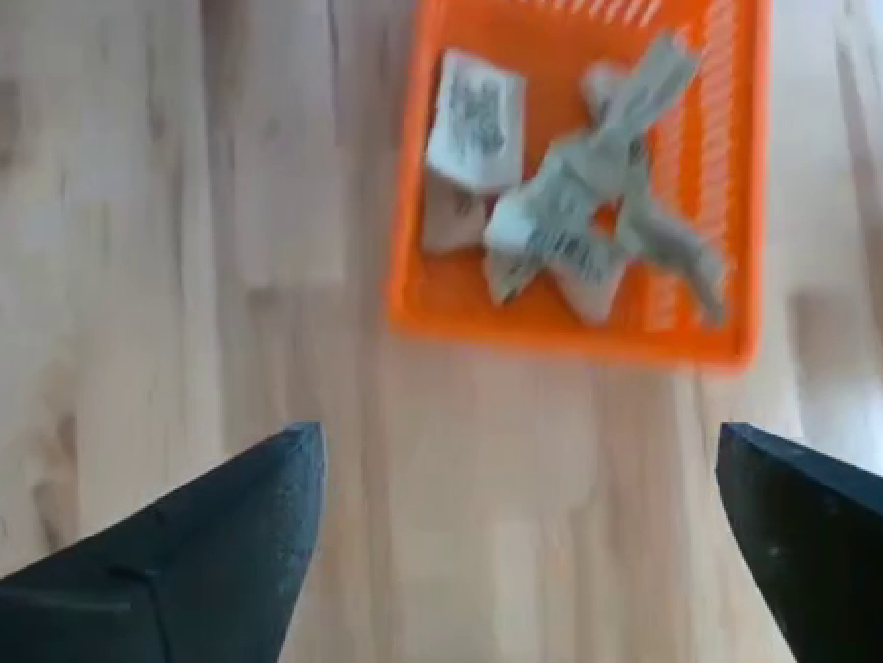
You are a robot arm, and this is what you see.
the orange basket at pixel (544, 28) side-to-side offset from the gripper axis (cm; use signs: + is left)	-2.1
Cam-frame end effector up/down to face the orange basket	up
fingers to the orange basket forward along the gripper's axis (cm)	18.3
